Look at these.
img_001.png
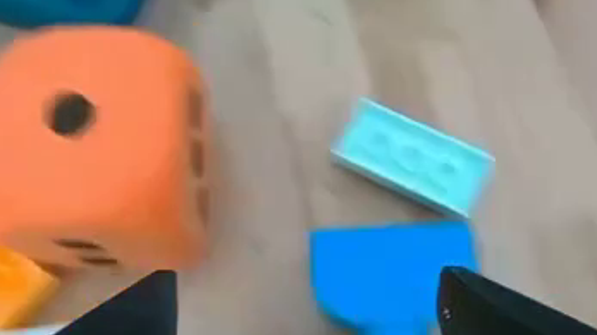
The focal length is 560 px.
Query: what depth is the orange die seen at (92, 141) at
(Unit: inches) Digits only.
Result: 7.5
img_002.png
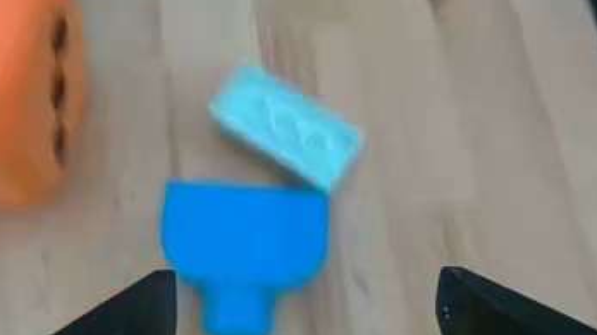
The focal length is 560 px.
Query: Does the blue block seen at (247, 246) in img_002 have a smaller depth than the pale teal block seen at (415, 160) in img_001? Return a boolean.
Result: true
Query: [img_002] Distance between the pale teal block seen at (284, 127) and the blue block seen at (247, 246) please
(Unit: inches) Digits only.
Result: 2.5
